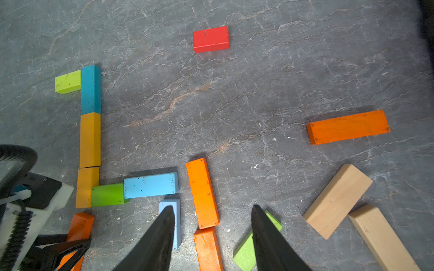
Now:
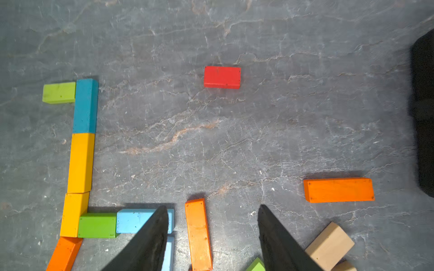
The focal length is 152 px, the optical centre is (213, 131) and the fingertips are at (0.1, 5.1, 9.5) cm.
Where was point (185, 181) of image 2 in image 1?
[185, 143]
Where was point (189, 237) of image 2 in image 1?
[193, 196]
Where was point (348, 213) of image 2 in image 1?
[362, 153]
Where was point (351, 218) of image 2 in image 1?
[366, 158]
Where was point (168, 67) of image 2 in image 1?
[160, 42]
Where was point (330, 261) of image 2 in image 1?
[346, 202]
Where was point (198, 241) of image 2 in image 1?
[201, 198]
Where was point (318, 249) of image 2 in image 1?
[331, 191]
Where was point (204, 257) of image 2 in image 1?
[209, 212]
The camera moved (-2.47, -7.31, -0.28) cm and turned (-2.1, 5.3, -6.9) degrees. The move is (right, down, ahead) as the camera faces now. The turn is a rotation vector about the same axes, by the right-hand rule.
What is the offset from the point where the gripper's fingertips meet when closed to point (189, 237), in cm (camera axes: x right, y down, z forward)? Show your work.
In image 1: (193, 196)
Lens distortion: small
Without the rotation = (193, 196) rotated by (2.1, -5.3, 6.9) degrees = (171, 187)
Disparity in y = 187 - 237 = -50 px
Pixels from centre = 187 - 131 = 56 px
Depth = (focal length · move down - pixels from centre · move ahead) / disparity = (152 · (-7.31) - 56 · (-0.28)) / (-50) = (-1111.12 - (-15.68)) / (-50) = -1095.44 / (-50) = 21.9 cm
Right of the camera ≈ -3.5 cm
Down from the camera ≈ 14.4 cm
From the fingertips = (right, down, depth) - fingertips = (-3.5, 14.4, 21.9) - (0.1, 5.1, 9.5) = (-3.6, 9.3, 12.4) cm
Is that point where the fingertips would close? no
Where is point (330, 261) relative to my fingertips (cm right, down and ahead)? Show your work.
In image 1: (346, 202)
Lens distortion: small, but non-square pixels can throw off triangulation
Depth by eye ≈ 20.9 cm
Right of the camera ≈ 16.1 cm
Down from the camera ≈ 16.7 cm
From the fingertips = (right, down, depth) - fingertips = (16.1, 16.7, 20.9) - (0.1, 5.1, 9.5) = (16.0, 11.6, 11.4) cm
Is that point where the fingertips would close? no
